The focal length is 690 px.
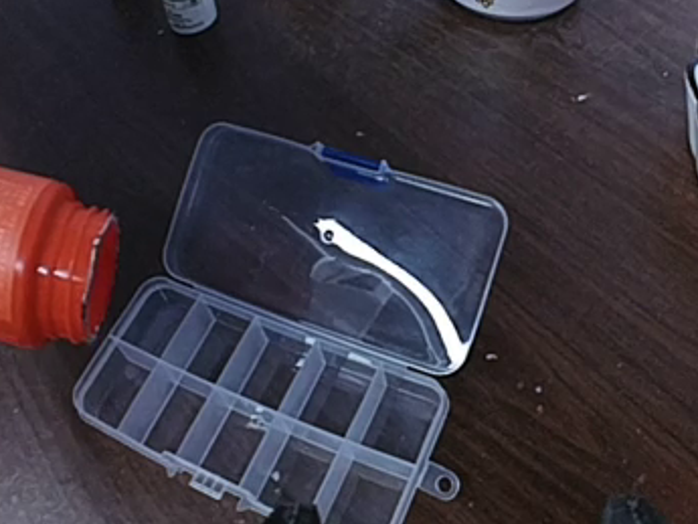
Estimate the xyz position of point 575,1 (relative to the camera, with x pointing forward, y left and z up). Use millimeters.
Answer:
(372, -133, 155)

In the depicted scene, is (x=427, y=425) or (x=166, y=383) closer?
(x=427, y=425)

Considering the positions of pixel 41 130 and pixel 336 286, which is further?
pixel 41 130

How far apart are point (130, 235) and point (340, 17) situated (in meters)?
0.179

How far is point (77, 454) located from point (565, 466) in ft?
0.590

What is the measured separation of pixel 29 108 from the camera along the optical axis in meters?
0.369

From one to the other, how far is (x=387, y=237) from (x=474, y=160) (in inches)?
3.05

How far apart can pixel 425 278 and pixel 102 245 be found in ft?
0.379

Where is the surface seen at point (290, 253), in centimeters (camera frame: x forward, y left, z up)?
(28.9, 2.5, 0.3)

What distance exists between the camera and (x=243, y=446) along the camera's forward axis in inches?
9.39

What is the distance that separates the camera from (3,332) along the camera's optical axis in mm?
186

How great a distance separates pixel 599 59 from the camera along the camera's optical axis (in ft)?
1.115

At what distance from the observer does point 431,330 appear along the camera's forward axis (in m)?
0.257

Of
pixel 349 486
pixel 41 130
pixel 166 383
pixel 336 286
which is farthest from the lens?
pixel 41 130

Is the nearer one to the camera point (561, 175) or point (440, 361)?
point (440, 361)

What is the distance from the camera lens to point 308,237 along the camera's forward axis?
0.291 meters

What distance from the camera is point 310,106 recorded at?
13.47 inches

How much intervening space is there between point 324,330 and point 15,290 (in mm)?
123

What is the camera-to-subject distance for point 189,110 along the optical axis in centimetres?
35.1

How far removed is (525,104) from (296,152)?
12.6 cm

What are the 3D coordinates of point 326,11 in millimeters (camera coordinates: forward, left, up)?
(388, 15, 147)

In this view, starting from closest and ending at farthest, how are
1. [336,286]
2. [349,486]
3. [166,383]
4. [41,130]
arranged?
1. [349,486]
2. [166,383]
3. [336,286]
4. [41,130]

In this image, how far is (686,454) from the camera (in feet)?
0.714
